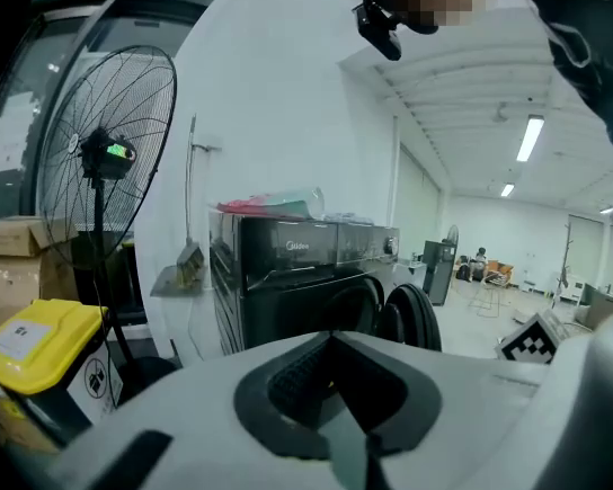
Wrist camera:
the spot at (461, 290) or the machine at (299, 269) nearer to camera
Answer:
the machine at (299, 269)
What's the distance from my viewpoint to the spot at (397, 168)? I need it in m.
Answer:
about 1.893 meters
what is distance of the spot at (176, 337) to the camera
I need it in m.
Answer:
about 0.761 meters
